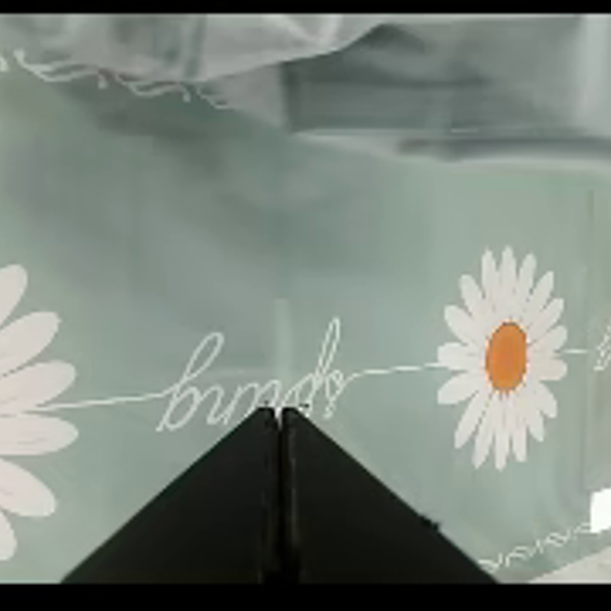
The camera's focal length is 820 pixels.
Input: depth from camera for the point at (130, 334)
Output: 30cm, roughly.
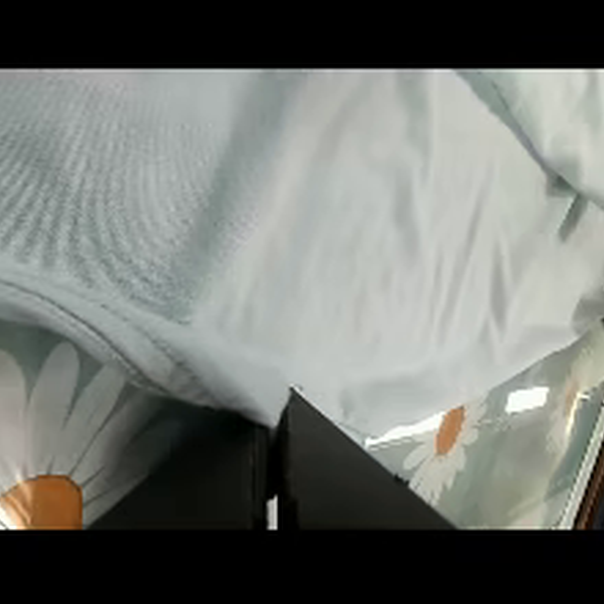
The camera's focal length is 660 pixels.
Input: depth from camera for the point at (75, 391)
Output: 20cm, roughly.
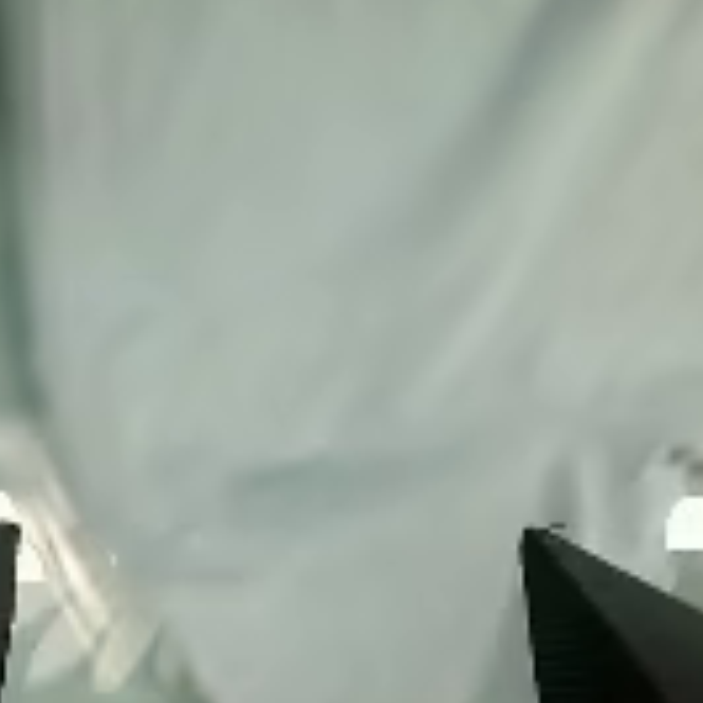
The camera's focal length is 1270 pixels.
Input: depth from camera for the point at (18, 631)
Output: 27cm, roughly.
